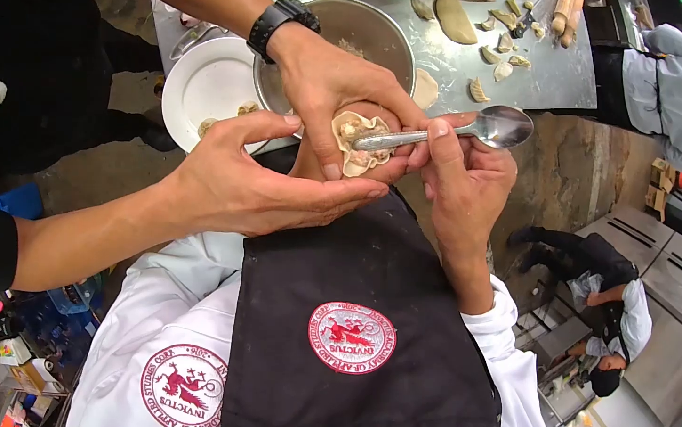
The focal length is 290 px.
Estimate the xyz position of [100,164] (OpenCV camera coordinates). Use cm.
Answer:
(-118.5, -27.3, 106.0)

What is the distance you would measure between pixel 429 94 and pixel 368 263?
0.48 m

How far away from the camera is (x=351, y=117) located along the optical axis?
0.742 ft

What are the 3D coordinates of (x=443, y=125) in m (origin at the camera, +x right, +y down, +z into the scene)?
(0.076, -0.065, 0.197)

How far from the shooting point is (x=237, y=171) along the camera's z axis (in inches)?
7.49

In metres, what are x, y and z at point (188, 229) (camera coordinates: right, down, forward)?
(-0.132, 0.012, 0.227)

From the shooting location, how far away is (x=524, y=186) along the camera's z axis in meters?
1.84

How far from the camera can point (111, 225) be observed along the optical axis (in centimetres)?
20.8

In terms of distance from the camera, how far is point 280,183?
194 millimetres

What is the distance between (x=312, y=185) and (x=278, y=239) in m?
0.07

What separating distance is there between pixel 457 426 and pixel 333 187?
0.18m

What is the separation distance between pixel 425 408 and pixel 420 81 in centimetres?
60.0

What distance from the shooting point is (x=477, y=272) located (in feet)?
0.77

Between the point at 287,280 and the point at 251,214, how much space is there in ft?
0.18

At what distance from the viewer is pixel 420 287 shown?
0.27 meters

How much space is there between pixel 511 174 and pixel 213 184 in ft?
0.74

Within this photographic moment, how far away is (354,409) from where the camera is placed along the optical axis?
0.452ft

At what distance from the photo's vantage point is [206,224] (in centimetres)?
22.2
